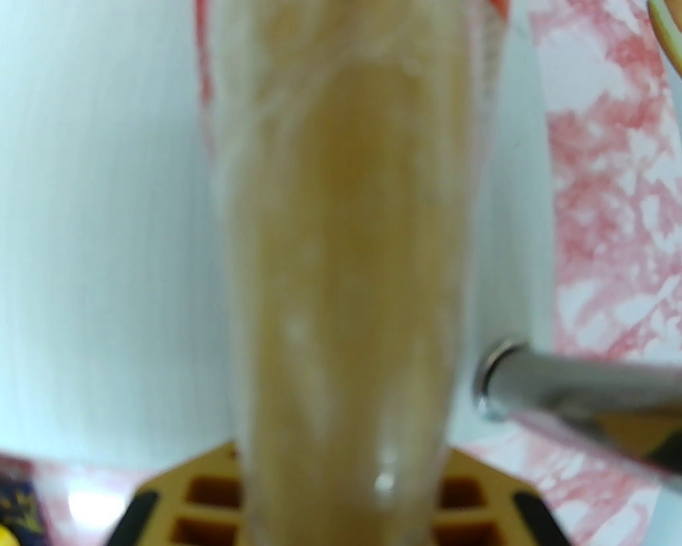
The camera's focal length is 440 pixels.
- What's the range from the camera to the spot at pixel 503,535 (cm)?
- That's 5.1 cm.
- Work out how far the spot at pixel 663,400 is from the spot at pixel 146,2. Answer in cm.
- Just about 17.4 cm.
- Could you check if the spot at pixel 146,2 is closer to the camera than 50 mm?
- No
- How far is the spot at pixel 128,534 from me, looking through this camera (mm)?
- It's about 49 mm away.
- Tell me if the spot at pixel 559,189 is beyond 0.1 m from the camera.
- Yes
